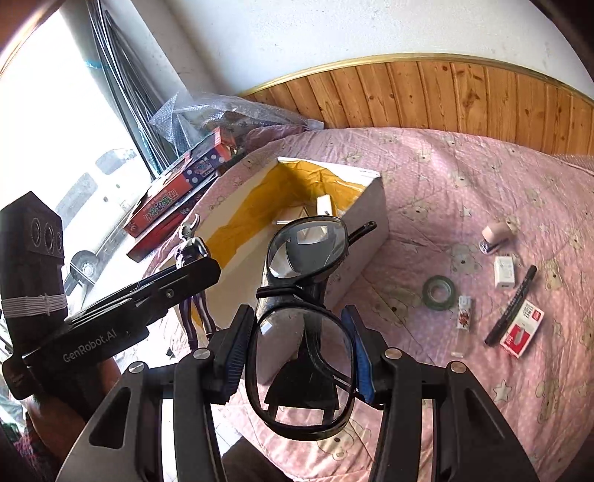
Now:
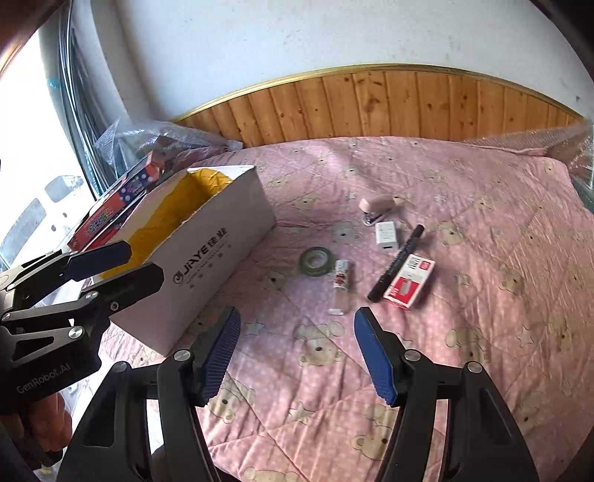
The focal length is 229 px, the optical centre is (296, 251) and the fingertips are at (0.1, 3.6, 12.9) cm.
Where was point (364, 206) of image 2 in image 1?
[488, 235]
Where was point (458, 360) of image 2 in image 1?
[539, 409]
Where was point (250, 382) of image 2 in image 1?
[367, 422]
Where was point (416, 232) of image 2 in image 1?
[530, 273]
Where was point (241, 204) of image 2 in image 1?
[367, 219]
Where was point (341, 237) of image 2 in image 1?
[461, 264]
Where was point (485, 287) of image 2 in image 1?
[569, 339]
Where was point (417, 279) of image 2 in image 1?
[528, 329]
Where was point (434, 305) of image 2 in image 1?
[535, 355]
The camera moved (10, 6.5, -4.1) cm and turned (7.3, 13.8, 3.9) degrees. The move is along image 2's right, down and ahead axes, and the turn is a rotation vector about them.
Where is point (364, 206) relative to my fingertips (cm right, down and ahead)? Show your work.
Same point in image 1: (488, 235)
Lens distortion: too large to triangulate
Estimated depth ≈ 33.5 cm
Right of the camera ≈ 10.4 cm
Down from the camera ≈ -6.9 cm
From the fingertips = (right, down, depth) − fingertips = (10.4, -6.9, 33.5) − (0.1, 3.6, 12.9) = (10.3, -10.5, 20.6) cm
Is that point where the fingertips would close? no
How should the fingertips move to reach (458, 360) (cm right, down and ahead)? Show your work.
Same point in image 1: (539, 409)
Lens distortion: too large to triangulate
Estimated depth ≈ 17.2 cm
Right of the camera ≈ 16.6 cm
Down from the camera ≈ 11.2 cm
From the fingertips = (right, down, depth) − fingertips = (16.6, 11.2, 17.2) − (0.1, 3.6, 12.9) = (16.5, 7.6, 4.3) cm
Is that point where the fingertips would close? no
